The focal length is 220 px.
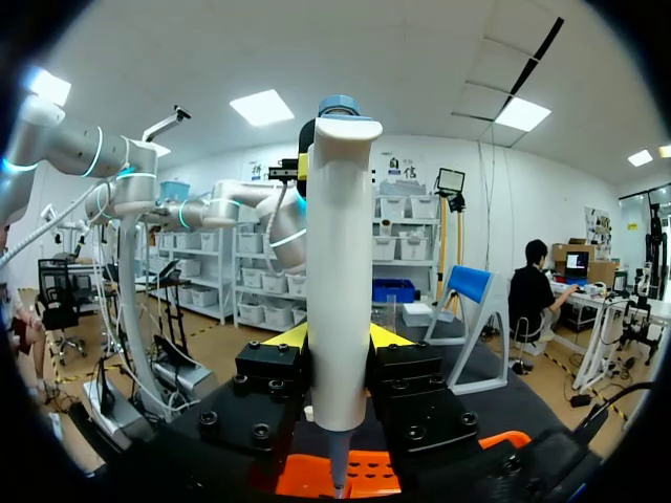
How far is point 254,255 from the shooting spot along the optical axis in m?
2.446

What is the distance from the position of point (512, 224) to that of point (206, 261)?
15.310 ft

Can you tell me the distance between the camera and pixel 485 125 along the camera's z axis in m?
2.039

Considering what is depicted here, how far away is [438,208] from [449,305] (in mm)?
1067

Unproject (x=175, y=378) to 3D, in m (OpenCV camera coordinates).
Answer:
(-0.878, 0.718, 0.769)

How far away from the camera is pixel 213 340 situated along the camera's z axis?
2.000m

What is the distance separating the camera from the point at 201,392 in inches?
32.33

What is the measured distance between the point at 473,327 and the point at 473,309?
263.8 centimetres

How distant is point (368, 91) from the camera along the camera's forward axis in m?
1.844

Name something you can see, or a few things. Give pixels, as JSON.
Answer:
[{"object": "white pipette", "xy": [341, 263]}]

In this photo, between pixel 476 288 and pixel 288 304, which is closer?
pixel 476 288

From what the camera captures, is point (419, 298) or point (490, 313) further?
point (419, 298)

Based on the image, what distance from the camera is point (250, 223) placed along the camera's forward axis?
2.925m

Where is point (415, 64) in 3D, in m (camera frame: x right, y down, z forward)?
(0.646, -1.538, 1.336)

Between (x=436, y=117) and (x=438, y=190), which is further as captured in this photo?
(x=436, y=117)

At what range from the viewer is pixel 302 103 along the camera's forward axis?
207.3 centimetres

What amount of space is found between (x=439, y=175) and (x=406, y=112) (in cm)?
96.9

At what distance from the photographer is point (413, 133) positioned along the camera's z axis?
2617 millimetres
